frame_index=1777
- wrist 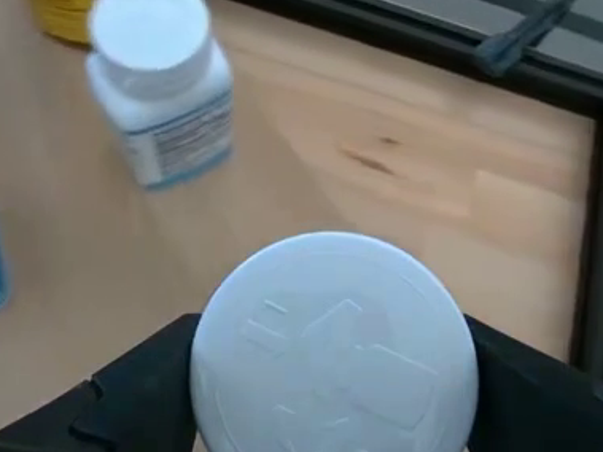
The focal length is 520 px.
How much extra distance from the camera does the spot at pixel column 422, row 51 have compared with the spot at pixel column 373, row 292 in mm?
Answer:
246 mm.
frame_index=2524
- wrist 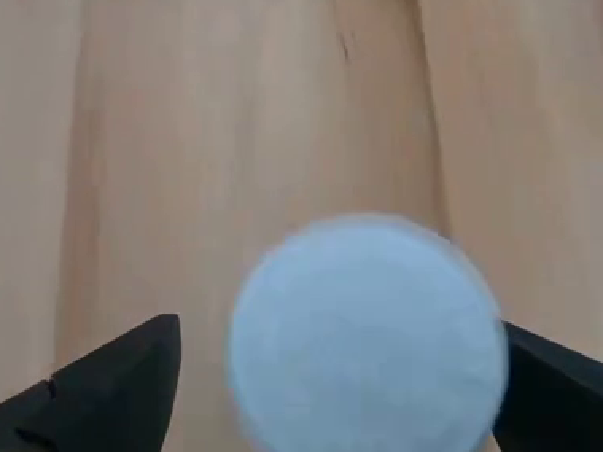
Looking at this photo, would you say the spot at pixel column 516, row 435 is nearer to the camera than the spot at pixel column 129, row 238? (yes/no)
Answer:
Yes.
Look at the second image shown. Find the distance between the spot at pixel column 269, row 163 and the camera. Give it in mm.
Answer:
192 mm.
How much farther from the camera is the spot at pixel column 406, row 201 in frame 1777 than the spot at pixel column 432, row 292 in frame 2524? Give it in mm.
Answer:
224 mm.
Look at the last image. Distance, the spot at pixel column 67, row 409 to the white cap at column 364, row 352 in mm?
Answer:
42 mm.
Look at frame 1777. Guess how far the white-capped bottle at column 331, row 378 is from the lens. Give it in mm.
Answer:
86 mm.
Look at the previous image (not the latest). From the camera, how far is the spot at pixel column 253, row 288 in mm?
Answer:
90 mm.
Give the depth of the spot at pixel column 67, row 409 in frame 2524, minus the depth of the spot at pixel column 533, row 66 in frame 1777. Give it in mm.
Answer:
-270 mm.
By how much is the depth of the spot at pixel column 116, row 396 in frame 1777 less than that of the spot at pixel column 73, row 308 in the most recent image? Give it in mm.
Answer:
108 mm.
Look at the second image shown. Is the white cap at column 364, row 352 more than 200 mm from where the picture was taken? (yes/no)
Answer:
No.
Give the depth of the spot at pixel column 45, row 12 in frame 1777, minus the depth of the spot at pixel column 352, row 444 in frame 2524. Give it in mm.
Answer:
160 mm.
